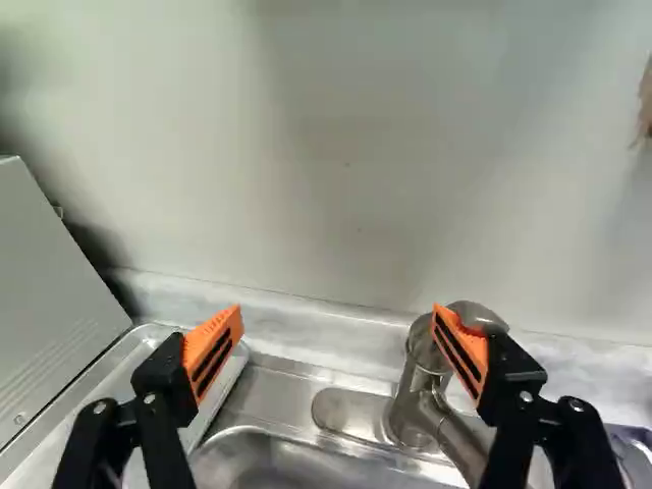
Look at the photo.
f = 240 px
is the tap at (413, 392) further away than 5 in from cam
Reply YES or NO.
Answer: YES
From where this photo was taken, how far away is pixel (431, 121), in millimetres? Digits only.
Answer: 217
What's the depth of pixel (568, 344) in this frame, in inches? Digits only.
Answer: 12.0
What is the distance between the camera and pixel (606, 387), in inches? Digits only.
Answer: 12.0
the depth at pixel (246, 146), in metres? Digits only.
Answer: 0.270
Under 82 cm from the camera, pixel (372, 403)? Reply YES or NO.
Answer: YES
